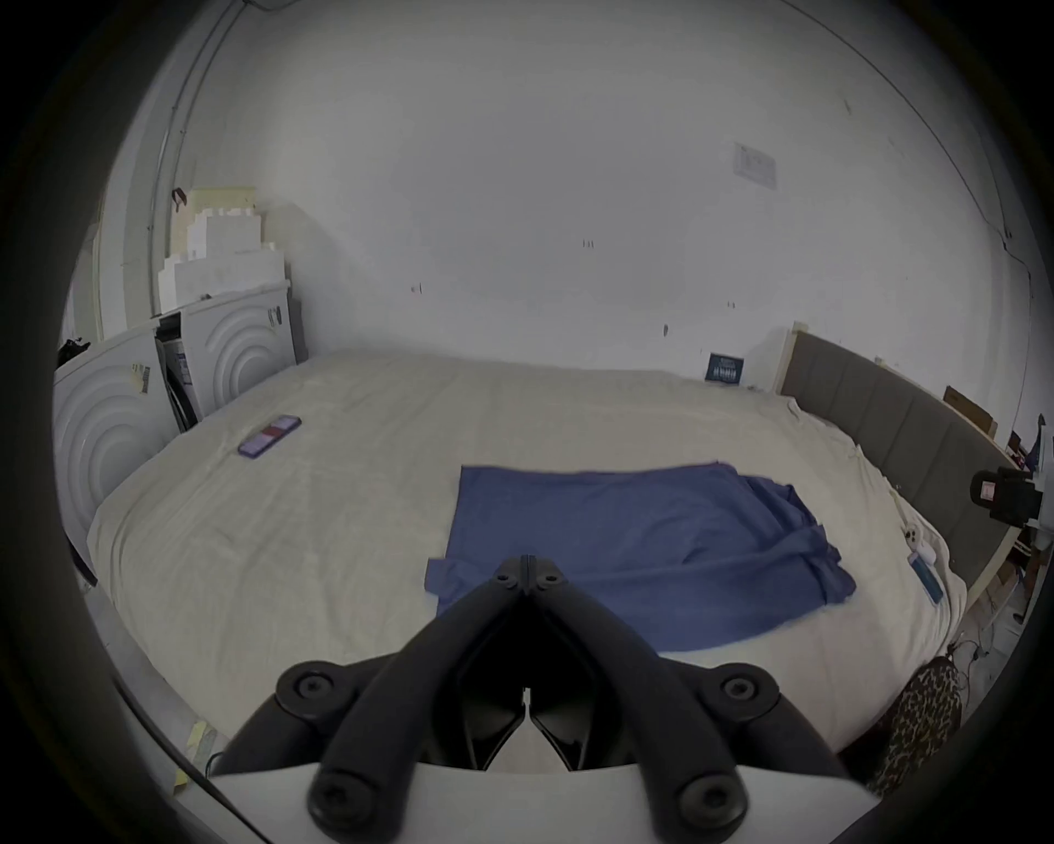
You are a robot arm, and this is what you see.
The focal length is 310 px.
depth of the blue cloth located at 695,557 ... 15 inches
